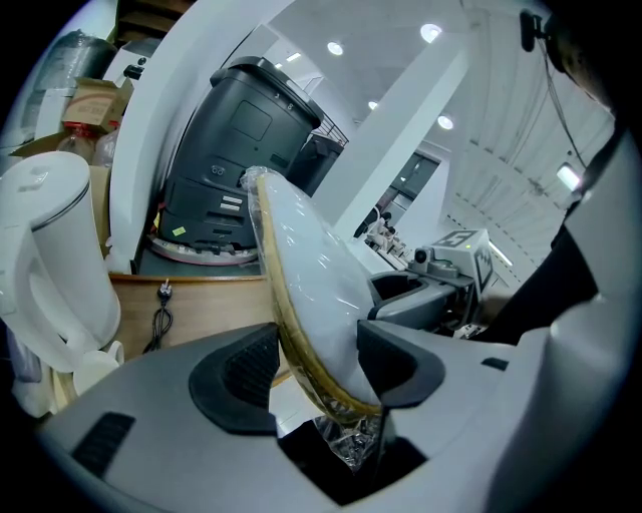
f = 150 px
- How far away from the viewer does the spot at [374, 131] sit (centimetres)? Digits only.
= 60.7
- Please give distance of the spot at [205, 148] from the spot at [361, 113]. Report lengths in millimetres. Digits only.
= 6806
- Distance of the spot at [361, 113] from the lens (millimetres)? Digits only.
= 4547
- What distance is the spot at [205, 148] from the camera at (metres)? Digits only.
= 0.447
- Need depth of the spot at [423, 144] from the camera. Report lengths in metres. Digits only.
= 4.530
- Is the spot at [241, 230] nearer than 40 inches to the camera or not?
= Yes.
